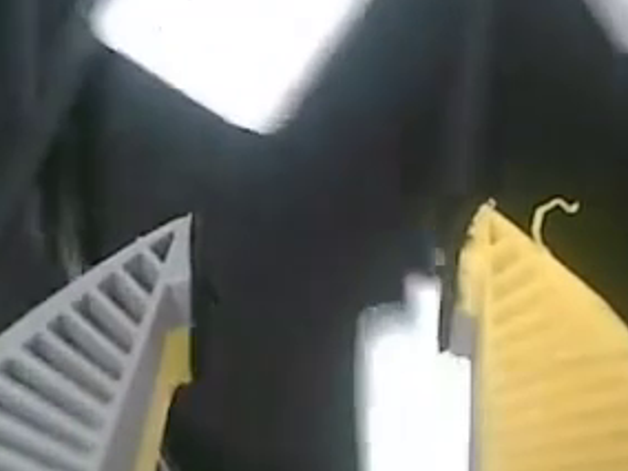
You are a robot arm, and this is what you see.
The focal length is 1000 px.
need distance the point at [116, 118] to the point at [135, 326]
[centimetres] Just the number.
5.9
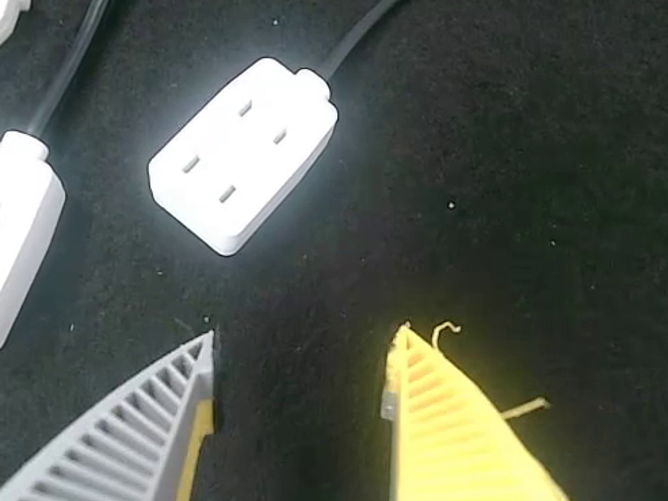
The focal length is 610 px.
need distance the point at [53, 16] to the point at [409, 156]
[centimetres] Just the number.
11.6
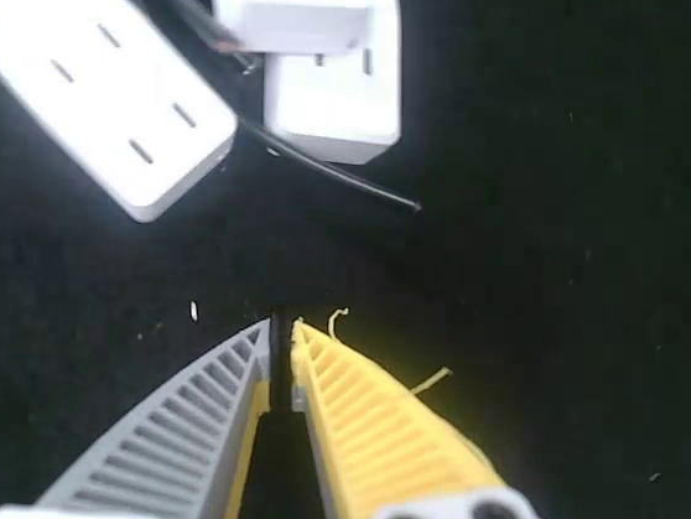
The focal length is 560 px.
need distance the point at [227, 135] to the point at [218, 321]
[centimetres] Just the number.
4.4
